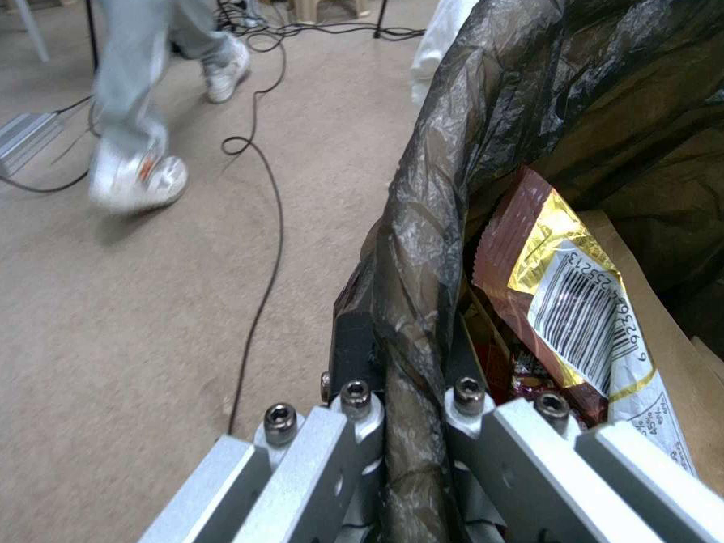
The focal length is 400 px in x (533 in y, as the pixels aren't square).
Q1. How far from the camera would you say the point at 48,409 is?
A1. I'd say 65.8 centimeters.

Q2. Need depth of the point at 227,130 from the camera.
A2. That's 125.3 centimeters.

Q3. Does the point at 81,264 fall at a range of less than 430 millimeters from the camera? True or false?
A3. False.

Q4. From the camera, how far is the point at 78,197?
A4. The depth is 105.0 centimeters.

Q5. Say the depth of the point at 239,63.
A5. About 142.4 centimeters from the camera.

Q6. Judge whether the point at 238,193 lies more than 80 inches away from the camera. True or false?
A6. False.

